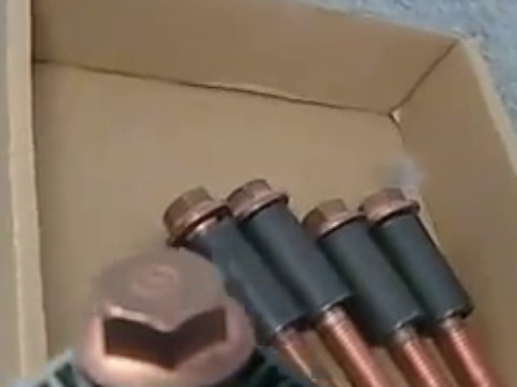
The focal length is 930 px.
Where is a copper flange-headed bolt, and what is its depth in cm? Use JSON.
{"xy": [390, 313], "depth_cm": 26.7}
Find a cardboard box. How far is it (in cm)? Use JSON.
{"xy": [147, 83], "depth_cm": 30.8}
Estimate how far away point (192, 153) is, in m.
0.297
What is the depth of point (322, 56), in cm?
31.6
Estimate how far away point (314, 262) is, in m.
0.265
